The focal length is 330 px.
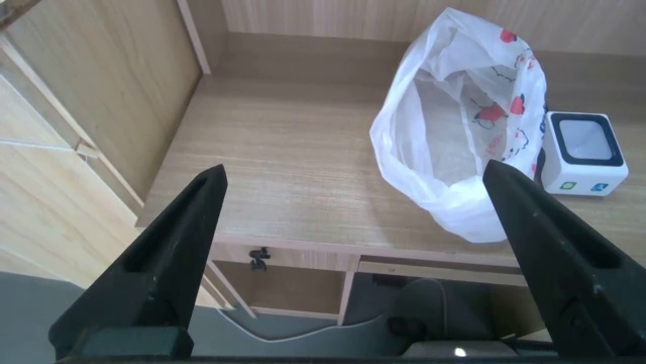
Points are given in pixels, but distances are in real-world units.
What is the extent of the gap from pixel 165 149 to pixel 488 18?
2.121 feet

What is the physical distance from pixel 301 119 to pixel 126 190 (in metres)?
0.289

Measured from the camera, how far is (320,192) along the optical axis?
1.615 feet

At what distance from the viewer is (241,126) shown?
0.563 meters

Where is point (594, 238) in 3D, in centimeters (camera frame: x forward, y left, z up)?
(8.8, -7.2, -1.3)

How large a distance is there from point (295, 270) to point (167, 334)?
3.230 feet

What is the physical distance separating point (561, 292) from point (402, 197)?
0.406 m

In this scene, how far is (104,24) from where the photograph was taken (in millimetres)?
401

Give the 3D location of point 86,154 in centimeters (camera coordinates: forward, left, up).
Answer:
(40.5, 28.3, 4.3)

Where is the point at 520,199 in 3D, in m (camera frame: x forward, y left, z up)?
(0.106, -0.063, -0.003)

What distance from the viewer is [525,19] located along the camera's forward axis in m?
0.642

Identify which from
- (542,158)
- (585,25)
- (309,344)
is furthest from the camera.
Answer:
(309,344)

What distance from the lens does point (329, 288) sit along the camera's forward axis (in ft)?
3.291

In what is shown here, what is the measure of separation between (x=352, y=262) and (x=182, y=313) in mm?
461

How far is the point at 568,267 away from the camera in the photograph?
8.5 centimetres

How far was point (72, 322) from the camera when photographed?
2.76 inches

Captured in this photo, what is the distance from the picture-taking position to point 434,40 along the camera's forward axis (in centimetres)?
52.2

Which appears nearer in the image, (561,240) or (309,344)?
(561,240)

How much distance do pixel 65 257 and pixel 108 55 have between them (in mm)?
582

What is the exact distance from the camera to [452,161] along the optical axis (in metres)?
0.522

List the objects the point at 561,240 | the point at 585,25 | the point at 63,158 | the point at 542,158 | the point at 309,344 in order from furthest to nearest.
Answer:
the point at 309,344, the point at 585,25, the point at 542,158, the point at 63,158, the point at 561,240

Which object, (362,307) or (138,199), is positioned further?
(362,307)

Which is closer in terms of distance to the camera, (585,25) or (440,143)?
(440,143)
